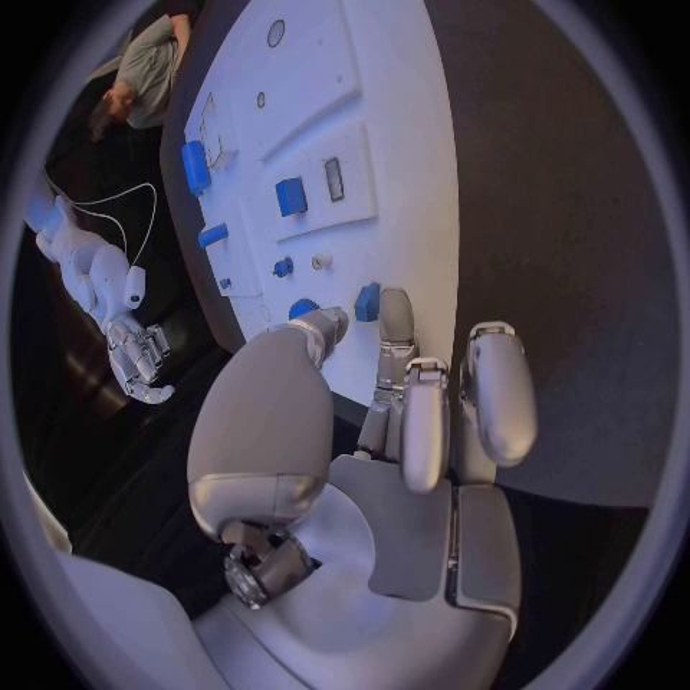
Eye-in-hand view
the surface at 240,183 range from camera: 18.0 centimetres.
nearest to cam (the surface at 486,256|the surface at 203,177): The surface at 486,256.
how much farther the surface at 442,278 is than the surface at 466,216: 2.8 centimetres.
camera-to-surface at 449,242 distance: 10.7 centimetres.
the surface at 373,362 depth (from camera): 20.1 centimetres.
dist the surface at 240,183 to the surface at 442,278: 23.0 centimetres.
